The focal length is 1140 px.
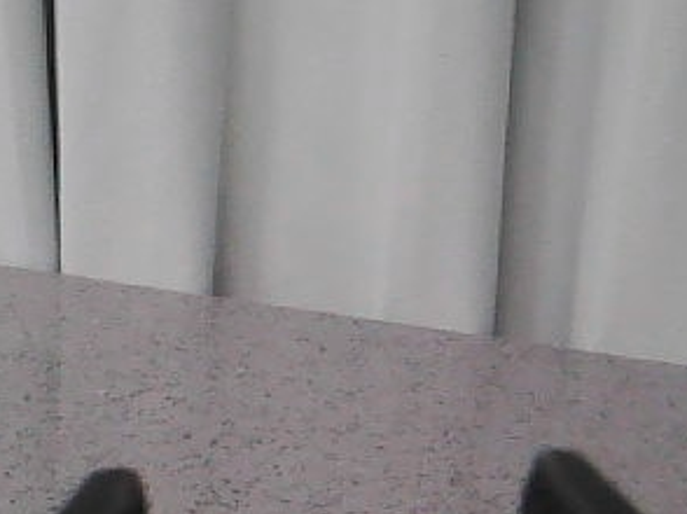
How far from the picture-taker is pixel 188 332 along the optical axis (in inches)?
24.54

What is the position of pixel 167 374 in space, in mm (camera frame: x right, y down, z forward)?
(-89, 59, 574)

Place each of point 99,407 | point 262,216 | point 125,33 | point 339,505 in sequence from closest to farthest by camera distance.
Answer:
point 339,505
point 99,407
point 125,33
point 262,216

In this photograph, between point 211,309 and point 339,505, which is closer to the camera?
point 339,505

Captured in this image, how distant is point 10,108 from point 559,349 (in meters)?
0.342

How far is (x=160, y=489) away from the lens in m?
0.479

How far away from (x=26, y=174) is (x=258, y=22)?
16.3 cm

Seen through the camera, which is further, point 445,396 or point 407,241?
point 407,241

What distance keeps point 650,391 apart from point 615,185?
0.110 m

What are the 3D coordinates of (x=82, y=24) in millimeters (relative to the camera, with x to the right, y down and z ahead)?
(-145, -129, 633)

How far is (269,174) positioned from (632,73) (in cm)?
21.6

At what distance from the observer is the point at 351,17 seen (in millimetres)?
634

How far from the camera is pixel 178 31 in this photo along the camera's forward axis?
0.629m

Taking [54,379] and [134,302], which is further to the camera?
[134,302]

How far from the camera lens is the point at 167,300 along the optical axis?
2.170ft

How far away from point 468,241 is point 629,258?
0.287ft

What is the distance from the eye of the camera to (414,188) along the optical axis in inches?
24.75

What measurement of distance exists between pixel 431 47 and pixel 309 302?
0.175 m

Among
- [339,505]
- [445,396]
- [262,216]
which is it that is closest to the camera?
[339,505]

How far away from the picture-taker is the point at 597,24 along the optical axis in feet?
1.979

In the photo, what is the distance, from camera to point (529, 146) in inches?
24.95

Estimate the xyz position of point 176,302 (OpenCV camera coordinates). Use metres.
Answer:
(-0.096, 0.026, 0.659)

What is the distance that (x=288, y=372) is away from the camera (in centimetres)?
58.8
